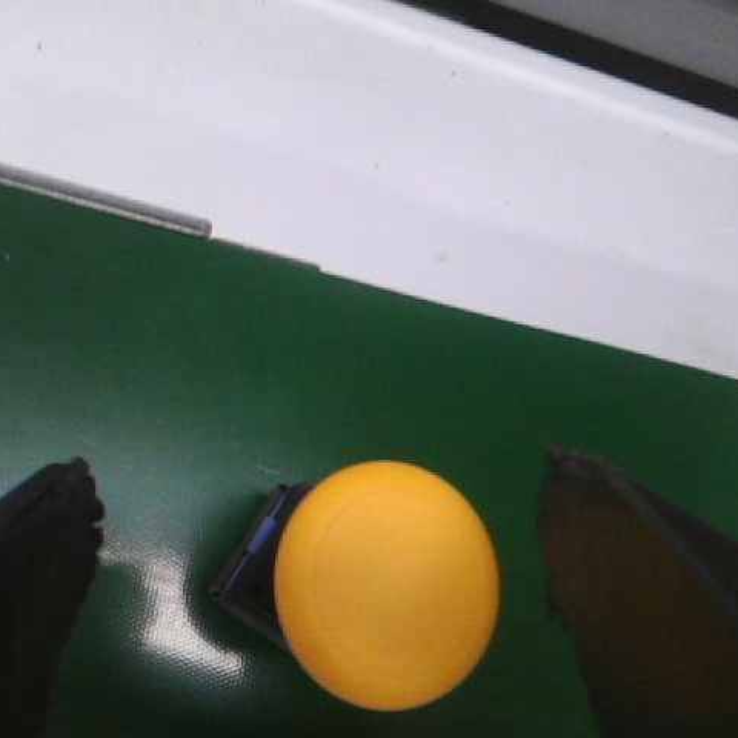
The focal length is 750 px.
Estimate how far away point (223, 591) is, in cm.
17.9
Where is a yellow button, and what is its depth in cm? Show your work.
Position in the image: (386, 565)
Opposite edges: (275, 585), (498, 585)
Apparent size = 498 - 275 = 223 px
Actual size ~ 3.9 cm
Depth = focal length * actual size / apparent size = 750 * 3.9 / 223 = 13.1 cm
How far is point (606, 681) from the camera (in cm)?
9.4
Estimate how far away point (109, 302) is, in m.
0.198
